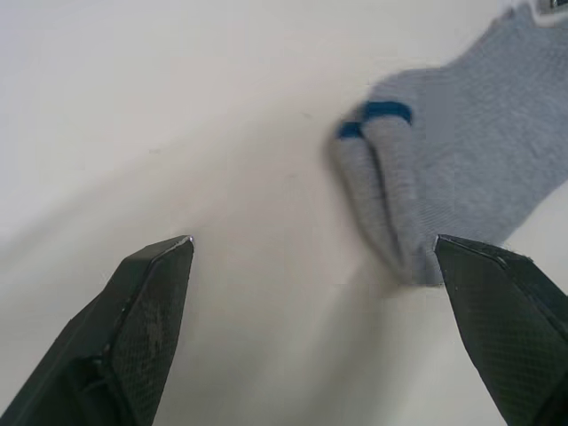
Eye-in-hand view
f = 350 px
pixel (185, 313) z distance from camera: 10 centimetres
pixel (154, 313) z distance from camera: 7 centimetres
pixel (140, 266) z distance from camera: 7 centimetres
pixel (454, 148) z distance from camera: 14 centimetres
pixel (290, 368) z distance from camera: 11 centimetres
